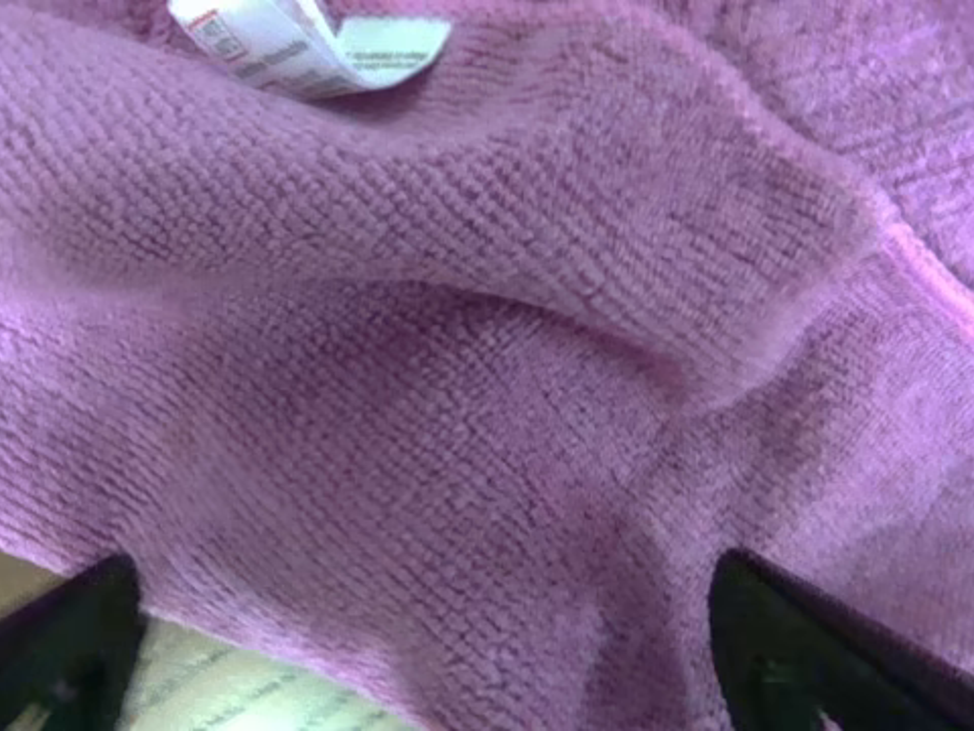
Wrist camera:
Question: How far in front of the end effector tip, along its axis, is the purple cloth at x=437, y=348?
Answer: 2.3 centimetres

Question: displacement to the white tag at x=266, y=37, fingertip origin, gripper axes
Answer: Left 2.1 centimetres, up 7.4 centimetres and forward 2.9 centimetres

Question: For a straight-on approach to the purple cloth at x=437, y=348, what lateral and vertical repositioning does the gripper need first?
Answer: Right 0.3 centimetres and up 3.0 centimetres

